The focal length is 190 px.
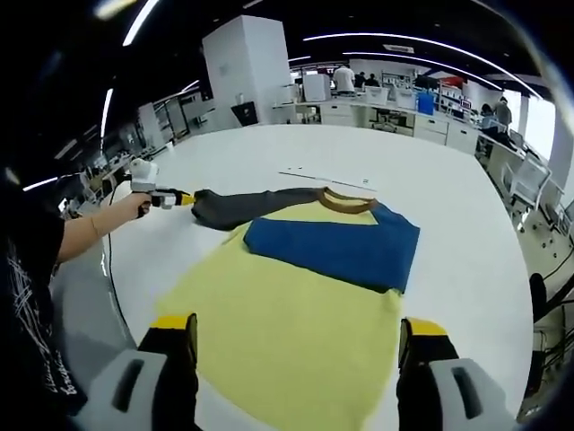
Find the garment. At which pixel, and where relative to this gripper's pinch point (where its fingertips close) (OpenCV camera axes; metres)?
(295, 304), offset (-0.012, 0.047, 0.121)

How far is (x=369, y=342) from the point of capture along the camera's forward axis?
0.634ft

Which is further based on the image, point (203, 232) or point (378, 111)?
point (378, 111)

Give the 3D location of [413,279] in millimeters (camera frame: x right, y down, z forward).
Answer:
(181, 75, 244)

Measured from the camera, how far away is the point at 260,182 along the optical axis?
0.518m

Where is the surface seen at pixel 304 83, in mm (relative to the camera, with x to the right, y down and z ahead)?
(105, -1849, 1836)

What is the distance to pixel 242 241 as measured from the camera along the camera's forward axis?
34.9 cm

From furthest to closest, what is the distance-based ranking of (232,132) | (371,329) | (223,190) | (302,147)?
(232,132)
(302,147)
(223,190)
(371,329)

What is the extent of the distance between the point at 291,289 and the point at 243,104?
2703mm

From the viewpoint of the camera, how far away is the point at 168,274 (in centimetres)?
31.3

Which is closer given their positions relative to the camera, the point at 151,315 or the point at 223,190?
the point at 151,315

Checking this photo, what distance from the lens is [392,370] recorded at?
0.159m

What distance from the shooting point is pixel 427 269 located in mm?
250

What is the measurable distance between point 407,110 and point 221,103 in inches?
107.57

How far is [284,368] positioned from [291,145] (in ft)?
2.482

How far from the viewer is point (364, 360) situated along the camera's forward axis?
17.8 centimetres

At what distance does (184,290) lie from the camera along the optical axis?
282 mm

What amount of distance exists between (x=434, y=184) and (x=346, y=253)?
374mm
